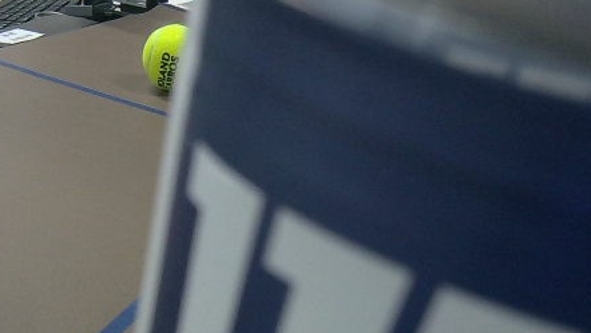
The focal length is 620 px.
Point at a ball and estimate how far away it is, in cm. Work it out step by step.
Position in the image: (165, 43)
Edge pixels: (153, 83), (169, 24)
Size in the image = sqrt((169 - 153)**2 + (83 - 24)**2) = 61 px
True size ~ 6.2 cm
Depth = focal length * true size / size in the image = 620 * 6.2 / 61 = 63.0 cm
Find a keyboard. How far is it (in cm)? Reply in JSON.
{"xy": [23, 6], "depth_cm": 125.2}
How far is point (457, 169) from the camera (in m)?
0.091
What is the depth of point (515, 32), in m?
0.089
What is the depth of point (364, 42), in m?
0.094
